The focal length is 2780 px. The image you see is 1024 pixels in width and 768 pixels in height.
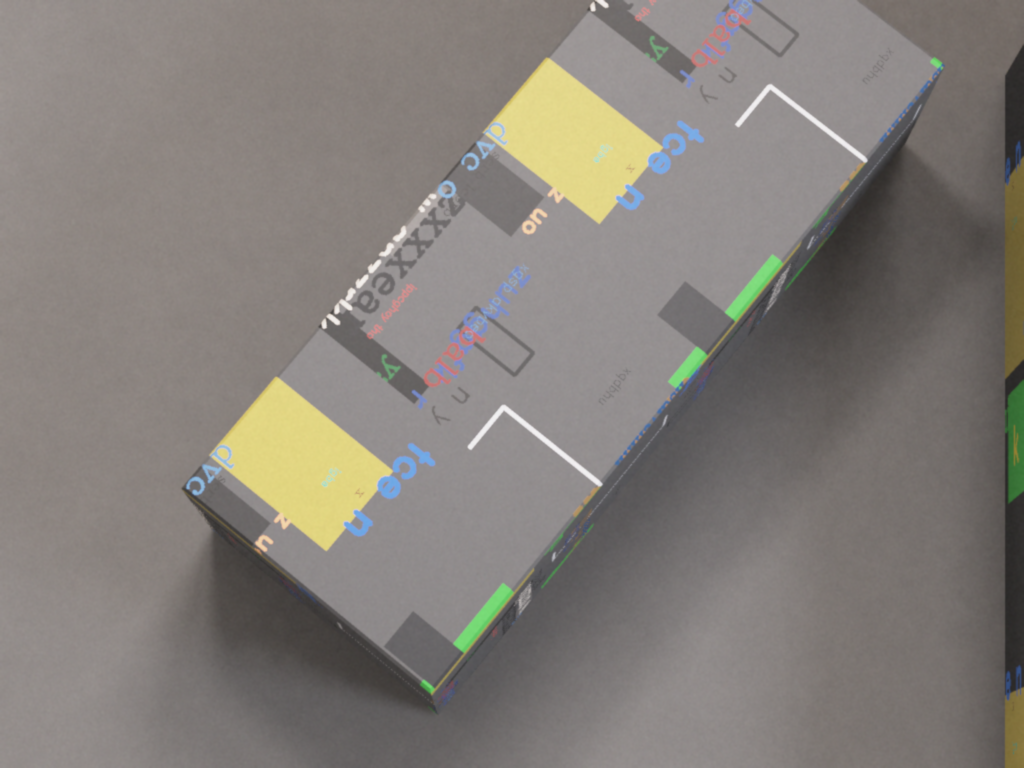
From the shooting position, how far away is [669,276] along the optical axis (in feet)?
2.15

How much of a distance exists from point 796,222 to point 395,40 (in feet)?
0.45

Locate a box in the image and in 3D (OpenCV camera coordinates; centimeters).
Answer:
(555, 315), at (1.0, -1.6, 65.2)

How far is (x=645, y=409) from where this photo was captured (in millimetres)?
648

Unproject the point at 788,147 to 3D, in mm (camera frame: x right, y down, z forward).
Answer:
(66, -56, 660)

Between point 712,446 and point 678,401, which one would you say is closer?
point 678,401

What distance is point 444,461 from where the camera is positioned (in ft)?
2.12

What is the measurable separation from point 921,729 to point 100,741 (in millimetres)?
207

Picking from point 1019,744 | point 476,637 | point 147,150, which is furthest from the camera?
point 147,150

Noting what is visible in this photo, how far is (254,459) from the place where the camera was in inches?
25.41

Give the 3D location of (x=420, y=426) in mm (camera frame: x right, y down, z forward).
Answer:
(-21, 10, 647)

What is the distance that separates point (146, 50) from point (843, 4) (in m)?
0.19

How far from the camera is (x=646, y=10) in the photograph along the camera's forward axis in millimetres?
666

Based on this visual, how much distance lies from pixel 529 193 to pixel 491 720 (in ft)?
0.45

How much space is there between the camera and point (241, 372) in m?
0.72

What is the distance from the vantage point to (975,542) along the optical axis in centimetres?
71.1

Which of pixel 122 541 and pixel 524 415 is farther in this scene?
pixel 122 541

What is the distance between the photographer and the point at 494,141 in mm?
660
